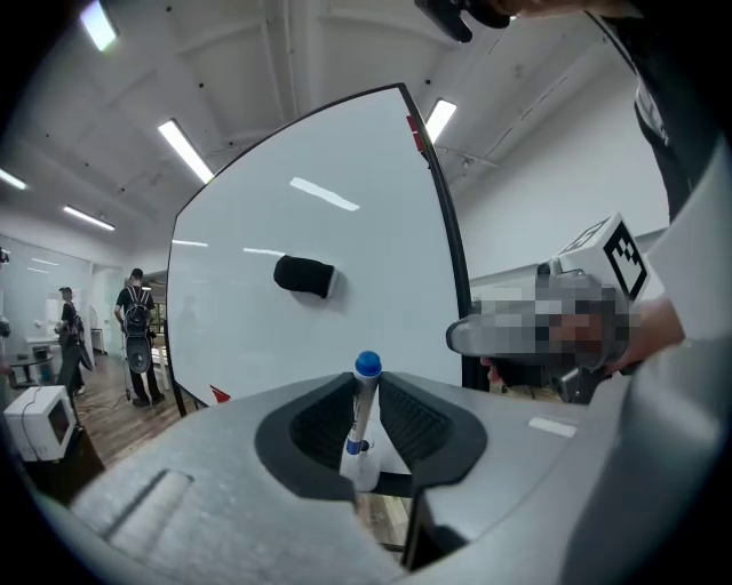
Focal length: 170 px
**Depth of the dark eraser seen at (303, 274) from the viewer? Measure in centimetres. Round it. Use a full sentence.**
The z-distance from the camera to the dark eraser seen at (303, 274) is 27 cm.

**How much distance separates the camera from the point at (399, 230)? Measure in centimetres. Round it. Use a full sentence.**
The z-distance from the camera to the point at (399, 230) is 27 cm.

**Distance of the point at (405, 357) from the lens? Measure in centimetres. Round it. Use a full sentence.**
Relative to the camera, the point at (405, 357) sits at a depth of 25 cm.

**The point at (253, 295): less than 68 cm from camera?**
Yep.

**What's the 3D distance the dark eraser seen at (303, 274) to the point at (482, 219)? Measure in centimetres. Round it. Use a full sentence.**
Going straight from the dark eraser seen at (303, 274) to the point at (482, 219) covers 369 cm.

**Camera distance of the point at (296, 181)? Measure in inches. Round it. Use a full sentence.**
The point at (296, 181) is at a depth of 14 in.

